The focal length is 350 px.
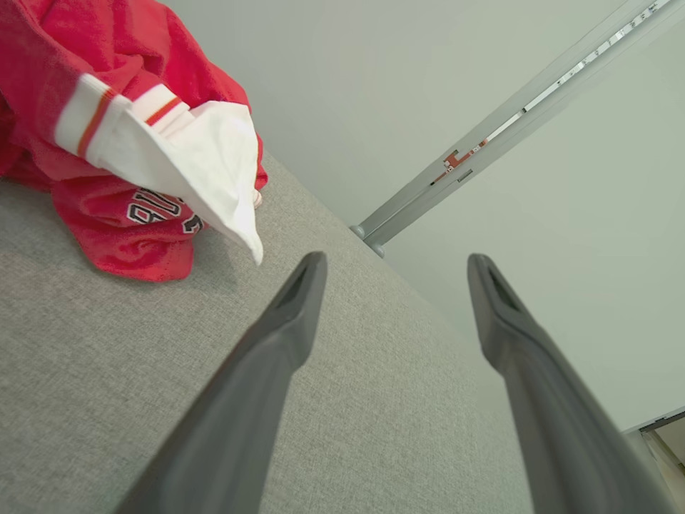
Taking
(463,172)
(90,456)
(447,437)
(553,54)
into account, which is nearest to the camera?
(90,456)

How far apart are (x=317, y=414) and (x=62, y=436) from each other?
136mm

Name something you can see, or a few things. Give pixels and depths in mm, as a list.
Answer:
- garment (71, 142): 146 mm

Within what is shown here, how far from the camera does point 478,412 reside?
38.6 centimetres

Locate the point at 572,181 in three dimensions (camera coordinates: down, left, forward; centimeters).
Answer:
(-14.8, -45.0, 62.4)

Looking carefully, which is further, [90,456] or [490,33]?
[490,33]

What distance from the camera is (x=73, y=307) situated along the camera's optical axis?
0.596ft

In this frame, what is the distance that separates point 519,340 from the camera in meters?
0.07

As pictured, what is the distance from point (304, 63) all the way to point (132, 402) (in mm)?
606

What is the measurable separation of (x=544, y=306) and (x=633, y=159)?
0.37m

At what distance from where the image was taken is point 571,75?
535 millimetres

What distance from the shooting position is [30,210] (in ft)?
0.63

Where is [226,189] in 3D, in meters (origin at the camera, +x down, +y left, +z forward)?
(-0.039, 0.066, 0.208)

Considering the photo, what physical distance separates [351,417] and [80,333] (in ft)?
0.57

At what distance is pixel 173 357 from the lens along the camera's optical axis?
0.657 feet

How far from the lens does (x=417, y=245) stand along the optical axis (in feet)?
2.51

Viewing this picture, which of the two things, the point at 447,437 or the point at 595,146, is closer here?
the point at 447,437

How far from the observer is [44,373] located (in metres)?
0.16
